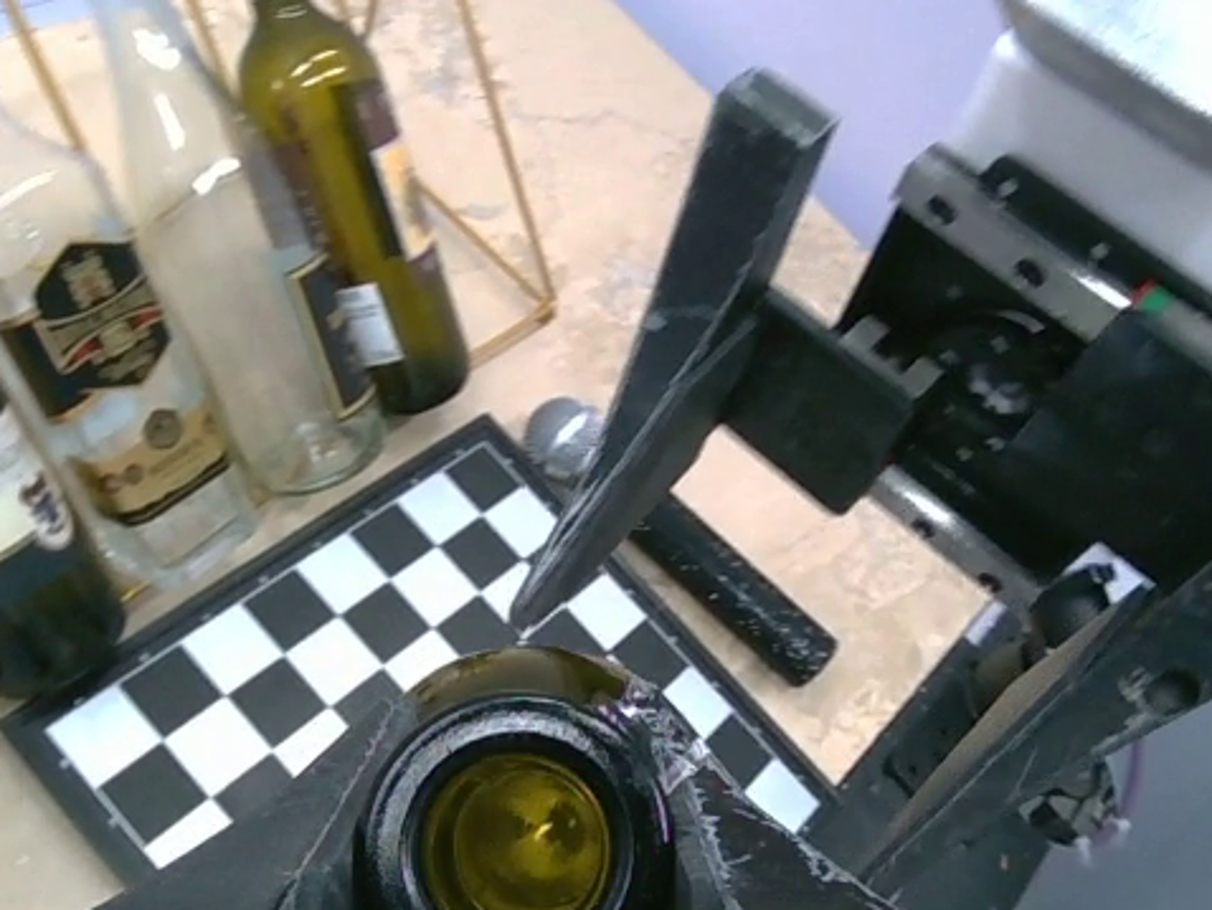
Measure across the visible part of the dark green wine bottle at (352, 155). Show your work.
Physical size ≈ 6.0 cm
Edge pixels: (292, 184), (398, 135)
Apparent size = sqrt((398 - 292)^2 + (184 - 135)^2) = 117 px
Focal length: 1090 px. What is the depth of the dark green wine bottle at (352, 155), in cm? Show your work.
Depth = focal length * physical size / apparent size = 1090 * 6.0 / 117 = 55.9 cm
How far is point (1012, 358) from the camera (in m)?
0.213
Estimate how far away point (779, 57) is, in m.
0.895
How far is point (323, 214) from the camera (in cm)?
55.7
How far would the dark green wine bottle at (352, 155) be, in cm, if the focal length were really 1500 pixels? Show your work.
Depth = focal length * physical size / apparent size = 1500 * 6.0 / 117 = 76.9 cm
